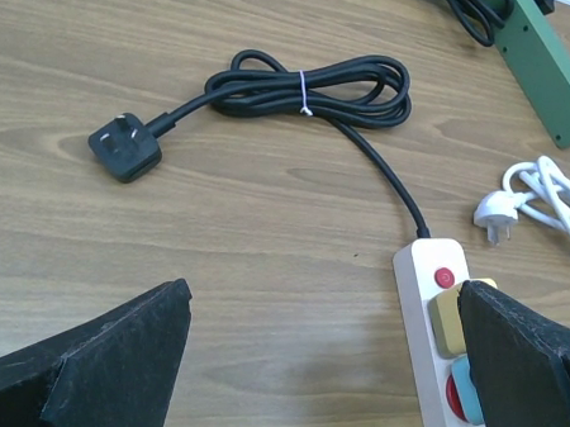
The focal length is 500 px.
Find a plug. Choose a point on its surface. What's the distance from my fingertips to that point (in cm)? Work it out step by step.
Where the fingertips would meet: at (324, 290), depth ≈ 14.9 cm
Plug: at (497, 213), depth ≈ 39.8 cm
Forward = object depth − fingertip depth = 39.8 − 14.9 = 24.9 cm
Right of the fingertips ≈ 12.9 cm
Down from the fingertips ≈ -3.5 cm
Straight-line distance = √(forward² + right² + down²) = √(24.9² + 12.9² + (-3.5)²) = 28.3 cm
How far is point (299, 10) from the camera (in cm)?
44.0
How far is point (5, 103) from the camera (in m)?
0.311
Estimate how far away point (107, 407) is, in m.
0.099
